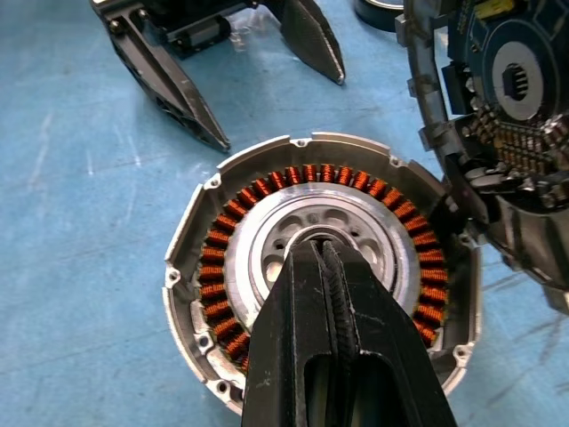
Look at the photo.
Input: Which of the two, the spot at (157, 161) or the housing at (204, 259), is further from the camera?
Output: The farther one is the spot at (157, 161).
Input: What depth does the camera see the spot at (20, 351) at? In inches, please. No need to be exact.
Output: I'd say 5 inches.
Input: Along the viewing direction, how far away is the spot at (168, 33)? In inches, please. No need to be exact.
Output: Maybe 7 inches.
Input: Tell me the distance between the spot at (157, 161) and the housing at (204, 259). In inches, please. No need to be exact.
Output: 3 inches or so.
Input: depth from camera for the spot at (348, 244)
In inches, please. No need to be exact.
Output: Close to 5 inches.
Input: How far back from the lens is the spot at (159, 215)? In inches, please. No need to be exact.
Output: Estimated at 6 inches.
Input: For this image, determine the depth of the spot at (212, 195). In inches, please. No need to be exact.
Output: 5 inches, roughly.
